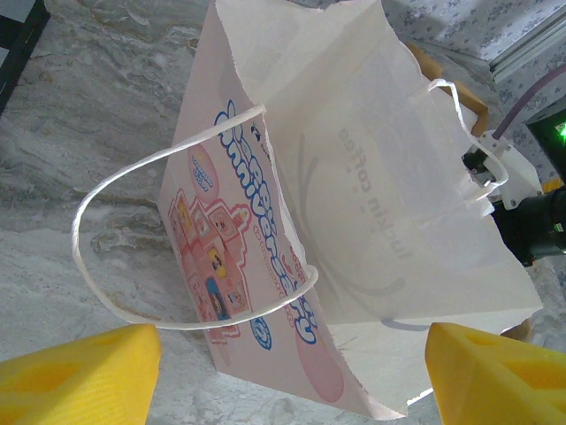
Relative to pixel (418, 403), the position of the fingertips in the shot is higher.
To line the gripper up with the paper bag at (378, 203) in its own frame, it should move 6.5 centimeters right and 3.4 centimeters down.
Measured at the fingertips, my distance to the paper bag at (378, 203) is 18.6 centimeters.
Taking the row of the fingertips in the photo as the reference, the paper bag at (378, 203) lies above it.
